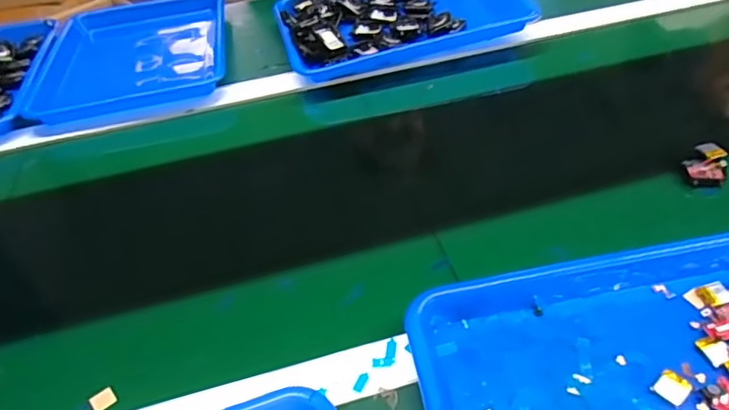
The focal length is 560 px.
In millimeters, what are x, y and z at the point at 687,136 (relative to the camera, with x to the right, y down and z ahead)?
(824, -175, 1385)

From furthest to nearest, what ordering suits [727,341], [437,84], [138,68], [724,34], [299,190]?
[724,34]
[299,190]
[138,68]
[437,84]
[727,341]

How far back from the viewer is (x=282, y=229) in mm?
1076

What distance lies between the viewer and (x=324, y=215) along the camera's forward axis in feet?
3.526

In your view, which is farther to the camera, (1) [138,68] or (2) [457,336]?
(1) [138,68]

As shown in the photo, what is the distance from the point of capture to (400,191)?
112.9cm

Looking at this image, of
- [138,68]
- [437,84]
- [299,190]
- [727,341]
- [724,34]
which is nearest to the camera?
[727,341]

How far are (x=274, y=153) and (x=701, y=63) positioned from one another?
1011mm

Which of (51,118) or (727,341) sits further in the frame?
(51,118)

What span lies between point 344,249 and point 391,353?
0.666 m

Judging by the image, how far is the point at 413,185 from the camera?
3.703ft

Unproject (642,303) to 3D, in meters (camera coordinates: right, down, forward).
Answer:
(0.215, 0.076, 0.421)

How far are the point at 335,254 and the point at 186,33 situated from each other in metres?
0.472

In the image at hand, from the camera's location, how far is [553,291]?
430 mm

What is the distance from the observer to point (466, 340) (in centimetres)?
41.2

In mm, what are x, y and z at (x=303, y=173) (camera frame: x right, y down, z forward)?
(-113, -59, 1055)

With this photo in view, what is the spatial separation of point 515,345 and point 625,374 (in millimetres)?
76

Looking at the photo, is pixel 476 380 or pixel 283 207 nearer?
pixel 476 380

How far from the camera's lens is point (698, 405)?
35.6cm

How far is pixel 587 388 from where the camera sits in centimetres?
37.4

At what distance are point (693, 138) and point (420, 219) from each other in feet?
2.567

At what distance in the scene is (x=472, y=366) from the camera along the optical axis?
397 mm

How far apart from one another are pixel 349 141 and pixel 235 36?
0.981 ft
